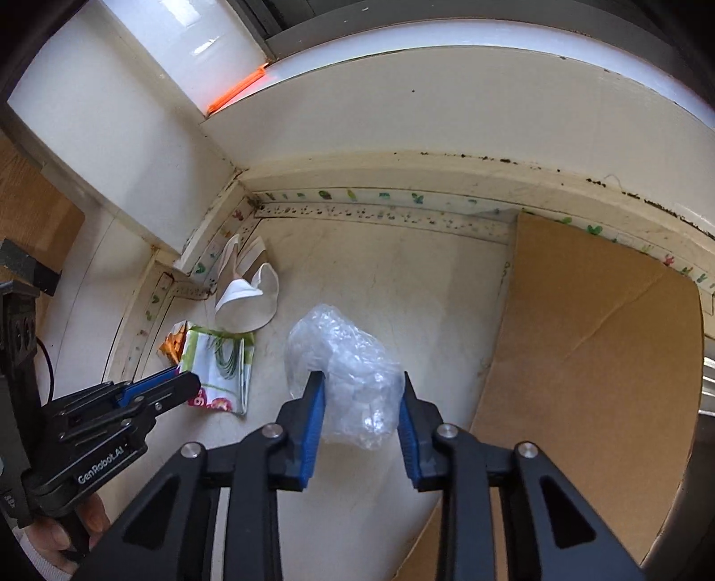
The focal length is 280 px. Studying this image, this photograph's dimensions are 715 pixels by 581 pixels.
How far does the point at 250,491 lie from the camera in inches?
2.08

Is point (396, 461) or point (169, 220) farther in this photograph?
point (169, 220)

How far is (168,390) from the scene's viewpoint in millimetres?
134

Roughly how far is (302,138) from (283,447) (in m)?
0.193

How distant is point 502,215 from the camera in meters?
0.151

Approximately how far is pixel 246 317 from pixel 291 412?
10.5 centimetres

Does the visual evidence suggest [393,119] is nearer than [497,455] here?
No

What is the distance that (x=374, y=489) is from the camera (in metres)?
0.123

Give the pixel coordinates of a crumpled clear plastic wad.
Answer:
(344,352)

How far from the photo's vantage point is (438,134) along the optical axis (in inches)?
5.15

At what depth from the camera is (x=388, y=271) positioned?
6.83 inches

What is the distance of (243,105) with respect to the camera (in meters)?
0.148

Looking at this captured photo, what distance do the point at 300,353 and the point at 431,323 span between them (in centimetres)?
7.4

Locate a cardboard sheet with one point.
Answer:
(603, 357)

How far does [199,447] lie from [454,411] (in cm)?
11.5

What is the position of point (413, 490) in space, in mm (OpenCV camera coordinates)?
(28, 94, 116)

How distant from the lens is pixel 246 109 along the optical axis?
0.152m

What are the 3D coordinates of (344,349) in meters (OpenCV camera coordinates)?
(-0.006, 0.017, 0.111)

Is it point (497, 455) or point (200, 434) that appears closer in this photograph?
point (497, 455)
